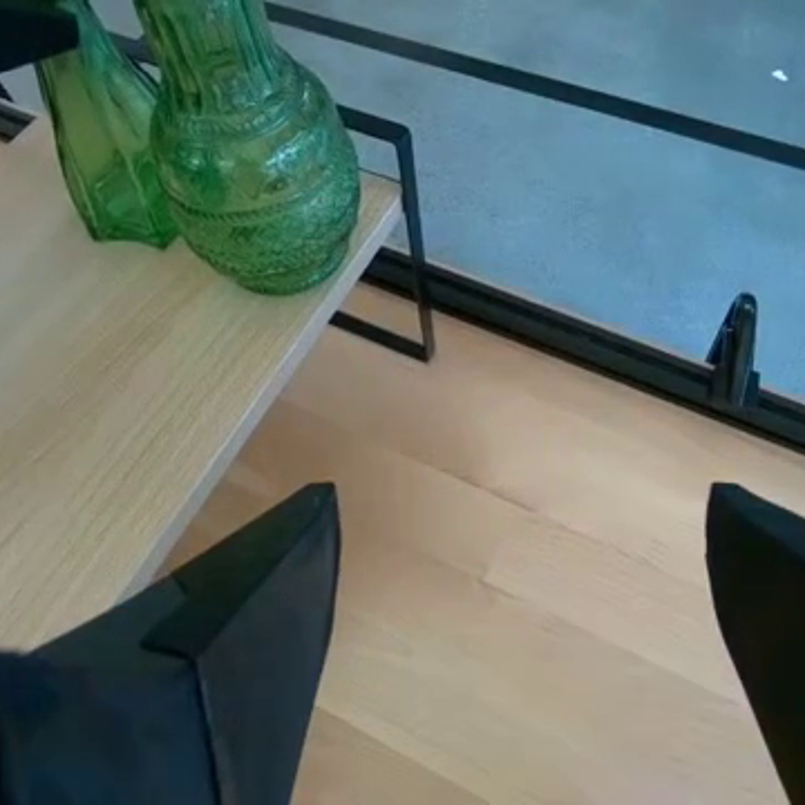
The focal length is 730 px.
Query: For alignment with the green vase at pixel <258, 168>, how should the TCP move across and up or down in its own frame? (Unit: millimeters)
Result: left: 76 mm, up: 42 mm
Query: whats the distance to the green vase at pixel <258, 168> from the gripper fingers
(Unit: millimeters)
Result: ~184 mm
